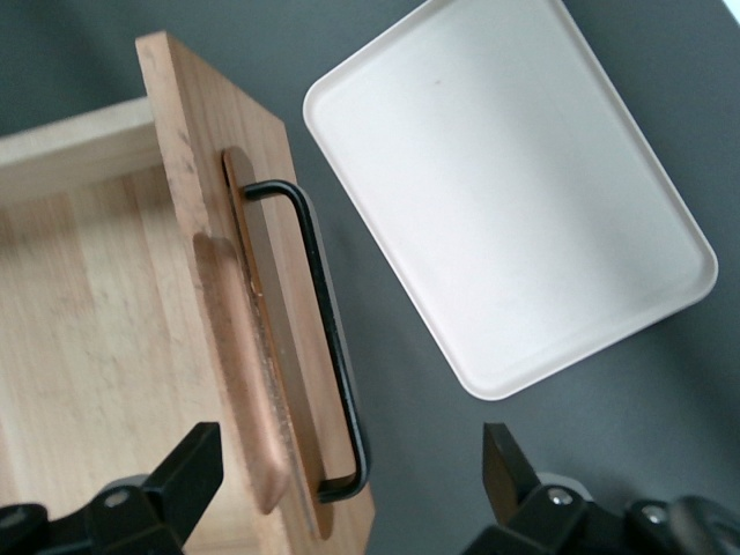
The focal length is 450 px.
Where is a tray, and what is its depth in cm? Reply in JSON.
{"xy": [515, 197], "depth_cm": 45.4}
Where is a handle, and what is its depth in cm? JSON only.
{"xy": [338, 488], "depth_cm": 23.3}
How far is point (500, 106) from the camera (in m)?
0.45
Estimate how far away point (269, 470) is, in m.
0.21
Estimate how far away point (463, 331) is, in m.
0.48
